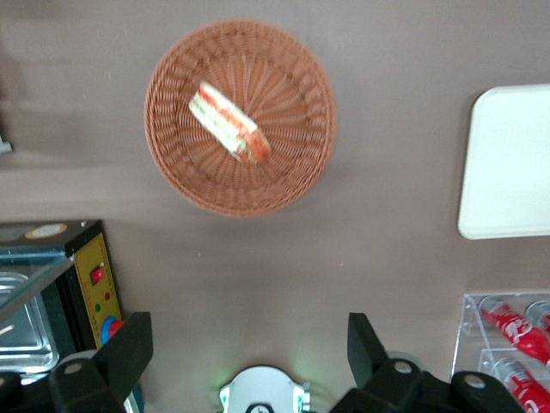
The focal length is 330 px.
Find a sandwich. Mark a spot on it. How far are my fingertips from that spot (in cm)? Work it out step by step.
Where the fingertips would meet: pixel (252, 317), depth ≈ 16.3 cm
Sandwich: pixel (227, 124), depth ≈ 46.4 cm
Forward = object depth - fingertip depth = 46.4 - 16.3 = 30.1 cm
Right of the fingertips ≈ -5.7 cm
Down from the fingertips ≈ -17.3 cm
Straight-line distance = sqrt(forward^2 + right^2 + down^2) = sqrt(30.1^2 + (-5.7)^2 + (-17.3)^2) = 35.2 cm
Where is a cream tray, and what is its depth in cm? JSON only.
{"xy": [507, 163], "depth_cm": 58.2}
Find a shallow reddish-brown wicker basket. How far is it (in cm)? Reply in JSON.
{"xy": [292, 147], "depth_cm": 56.2}
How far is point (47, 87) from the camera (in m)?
0.543
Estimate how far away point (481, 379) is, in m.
0.094
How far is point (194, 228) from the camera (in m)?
0.624
